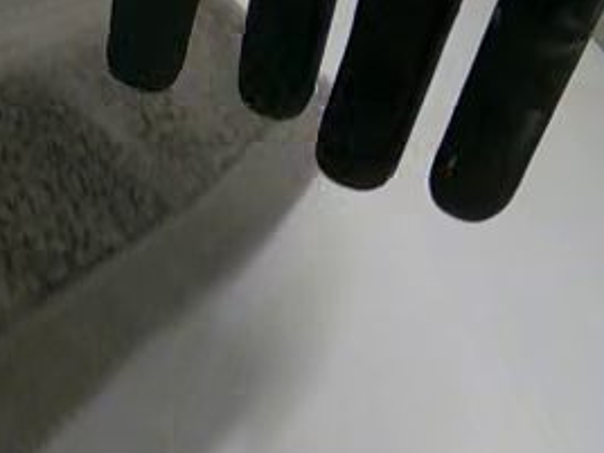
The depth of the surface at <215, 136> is 10.9 inches.
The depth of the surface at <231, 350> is 9.1 inches.
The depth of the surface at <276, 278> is 10.2 inches.
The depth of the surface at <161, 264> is 9.1 inches.
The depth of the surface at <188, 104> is 10.9 inches.
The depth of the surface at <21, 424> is 7.0 inches.
